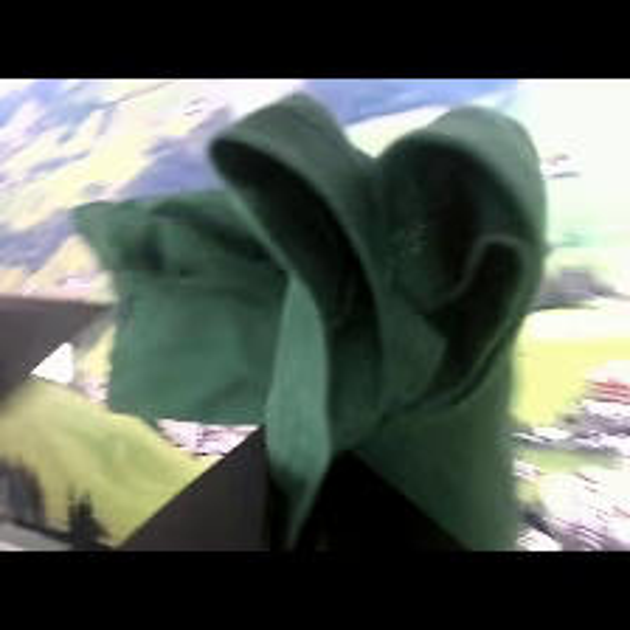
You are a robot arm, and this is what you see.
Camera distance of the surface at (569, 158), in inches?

15.2 in

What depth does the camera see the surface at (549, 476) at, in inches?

16.4 in

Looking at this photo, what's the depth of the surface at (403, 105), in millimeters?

443 mm

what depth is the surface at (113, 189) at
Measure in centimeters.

62.3 cm

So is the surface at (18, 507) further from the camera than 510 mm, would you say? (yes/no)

yes

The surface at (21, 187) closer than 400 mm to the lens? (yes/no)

no

